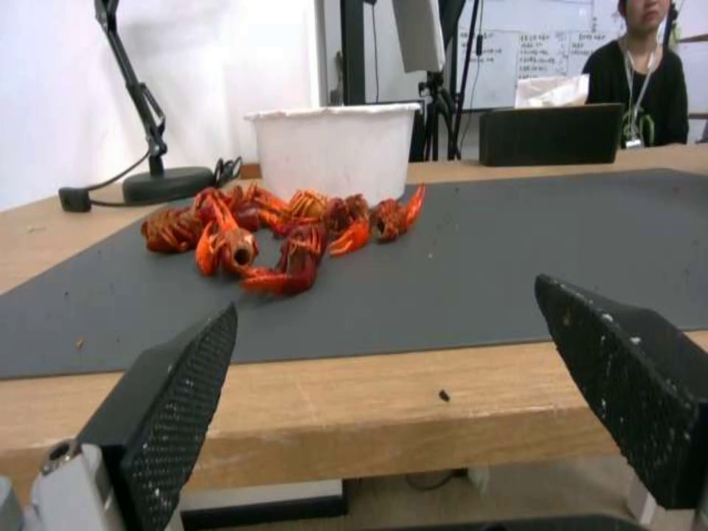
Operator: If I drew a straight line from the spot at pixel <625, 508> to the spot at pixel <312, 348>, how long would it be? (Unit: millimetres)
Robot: It comes to 1272 mm.
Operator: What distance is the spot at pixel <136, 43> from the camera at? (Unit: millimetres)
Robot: Approximately 688 mm.
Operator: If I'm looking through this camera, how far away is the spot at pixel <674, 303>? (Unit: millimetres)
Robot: 207 mm, roughly.
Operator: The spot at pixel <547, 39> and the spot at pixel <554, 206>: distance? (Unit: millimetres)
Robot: Just about 2486 mm.
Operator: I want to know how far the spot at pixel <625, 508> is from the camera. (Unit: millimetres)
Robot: 1040 mm, roughly.
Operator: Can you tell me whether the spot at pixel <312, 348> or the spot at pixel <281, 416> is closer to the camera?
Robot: The spot at pixel <281, 416> is closer.
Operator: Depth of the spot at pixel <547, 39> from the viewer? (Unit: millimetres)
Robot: I'd say 2368 mm.
